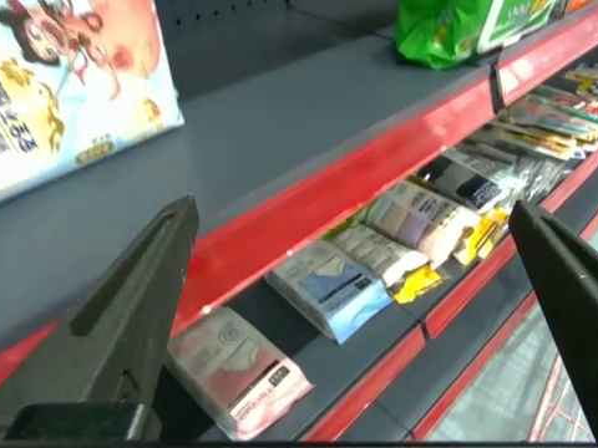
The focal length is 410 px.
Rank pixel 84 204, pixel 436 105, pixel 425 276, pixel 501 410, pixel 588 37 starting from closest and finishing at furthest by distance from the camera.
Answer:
pixel 84 204, pixel 436 105, pixel 588 37, pixel 425 276, pixel 501 410

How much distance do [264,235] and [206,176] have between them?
5.6 centimetres

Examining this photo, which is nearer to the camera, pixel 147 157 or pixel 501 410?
pixel 147 157

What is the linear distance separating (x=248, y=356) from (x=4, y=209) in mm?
404

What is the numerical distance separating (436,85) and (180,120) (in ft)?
0.720

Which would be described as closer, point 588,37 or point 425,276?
point 588,37

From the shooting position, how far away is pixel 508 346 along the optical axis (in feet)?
3.767

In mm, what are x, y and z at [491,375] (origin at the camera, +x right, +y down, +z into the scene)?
(539, 424, 1099)

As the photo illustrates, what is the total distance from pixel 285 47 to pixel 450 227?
0.446m

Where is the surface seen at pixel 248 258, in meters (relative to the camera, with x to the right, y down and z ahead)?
(-0.031, 0.022, 0.258)

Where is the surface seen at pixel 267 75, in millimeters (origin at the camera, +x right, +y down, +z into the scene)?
(-30, -142, 396)

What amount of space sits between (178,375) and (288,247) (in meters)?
0.433

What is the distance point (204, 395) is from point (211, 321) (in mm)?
117

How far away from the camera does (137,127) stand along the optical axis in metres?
0.300

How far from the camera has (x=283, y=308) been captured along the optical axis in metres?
0.706

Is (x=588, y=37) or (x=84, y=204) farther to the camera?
(x=588, y=37)

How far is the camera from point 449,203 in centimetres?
75.4

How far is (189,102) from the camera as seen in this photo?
0.361 metres

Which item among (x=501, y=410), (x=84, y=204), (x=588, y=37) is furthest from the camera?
(x=501, y=410)

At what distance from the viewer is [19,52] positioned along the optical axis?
0.238 m

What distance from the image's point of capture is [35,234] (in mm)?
244

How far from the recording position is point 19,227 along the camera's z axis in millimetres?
251

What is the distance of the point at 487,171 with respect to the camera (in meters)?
0.784
